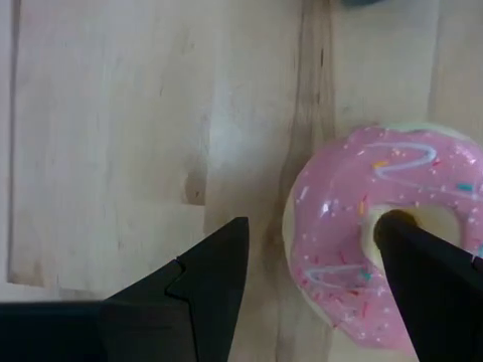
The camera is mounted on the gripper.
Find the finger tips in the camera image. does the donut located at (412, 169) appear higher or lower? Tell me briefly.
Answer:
The donut located at (412, 169) is higher in the camera image.
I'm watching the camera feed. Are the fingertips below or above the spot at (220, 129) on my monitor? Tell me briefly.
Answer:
The fingertips appear below the spot at (220, 129) in the photo.
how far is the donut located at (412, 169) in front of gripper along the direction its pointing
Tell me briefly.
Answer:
About 6 mm along the axis.
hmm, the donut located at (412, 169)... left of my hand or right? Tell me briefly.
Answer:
Confirmed: right.
